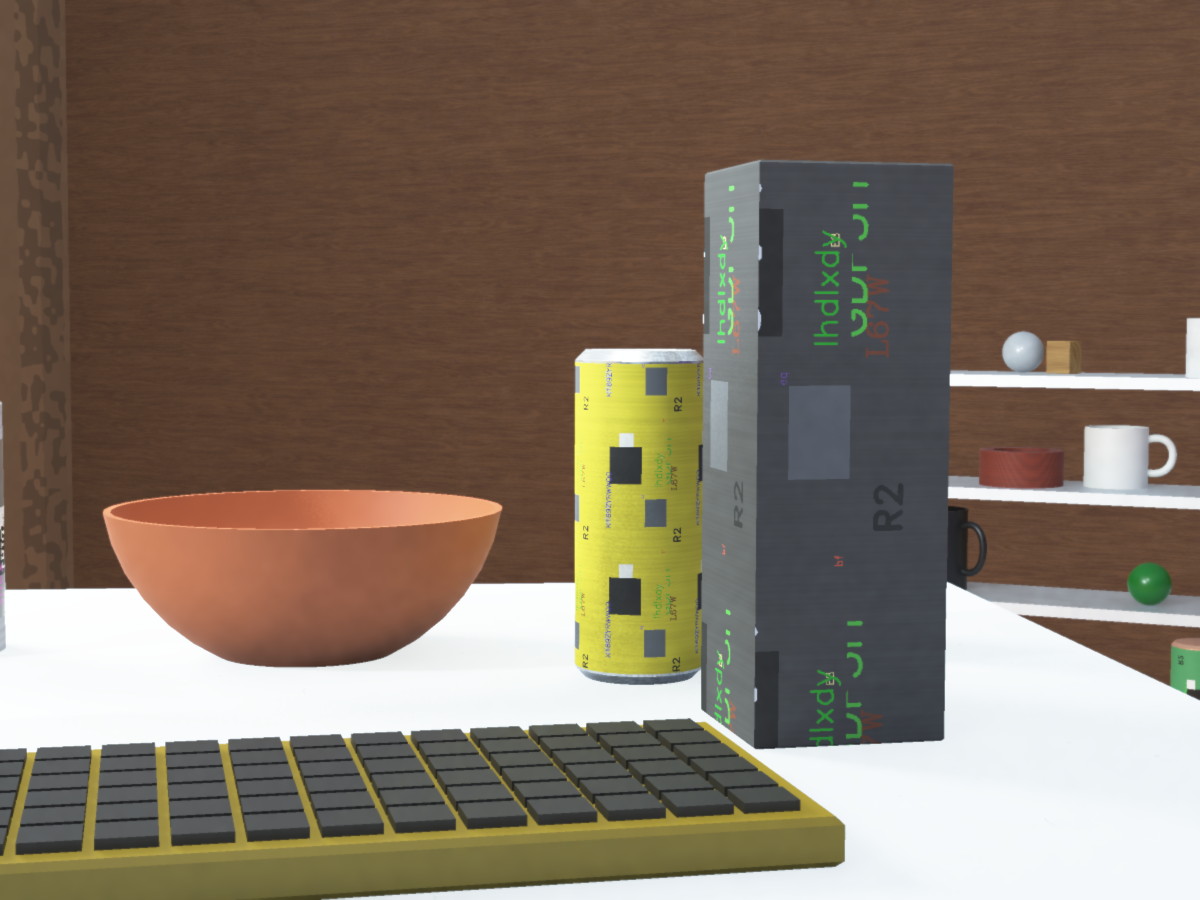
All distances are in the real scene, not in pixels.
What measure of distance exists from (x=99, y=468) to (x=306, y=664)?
463.2cm

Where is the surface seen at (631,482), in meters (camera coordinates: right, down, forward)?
(0.013, 0.013, 0.785)

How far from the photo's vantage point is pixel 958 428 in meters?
4.270

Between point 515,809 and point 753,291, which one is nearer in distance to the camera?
point 515,809

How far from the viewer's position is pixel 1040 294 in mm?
4176

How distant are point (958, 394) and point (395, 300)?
4.694 ft

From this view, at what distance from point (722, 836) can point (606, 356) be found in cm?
29.8

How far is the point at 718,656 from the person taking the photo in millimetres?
719

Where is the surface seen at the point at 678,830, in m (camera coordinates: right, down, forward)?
(0.021, 0.101, 0.524)

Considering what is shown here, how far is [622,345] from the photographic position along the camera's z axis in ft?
15.107

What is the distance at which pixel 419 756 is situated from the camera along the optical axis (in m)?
0.604

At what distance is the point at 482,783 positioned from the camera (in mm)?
559

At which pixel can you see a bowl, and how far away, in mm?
(303, 571), 784 mm

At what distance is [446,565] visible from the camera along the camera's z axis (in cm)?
81.8

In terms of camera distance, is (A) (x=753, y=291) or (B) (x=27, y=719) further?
(B) (x=27, y=719)

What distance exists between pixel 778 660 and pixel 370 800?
0.615 feet

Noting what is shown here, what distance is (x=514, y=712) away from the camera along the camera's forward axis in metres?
0.740

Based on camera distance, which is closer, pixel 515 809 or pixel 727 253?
pixel 515 809

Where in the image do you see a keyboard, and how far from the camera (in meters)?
[399, 813], 0.524 meters
